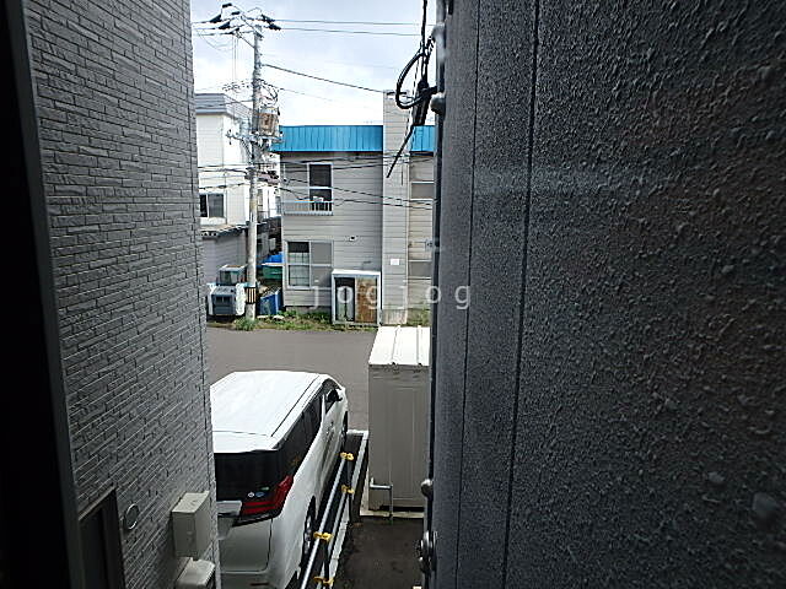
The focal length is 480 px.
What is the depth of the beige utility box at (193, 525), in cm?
273.3
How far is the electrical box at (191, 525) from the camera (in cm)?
273.3
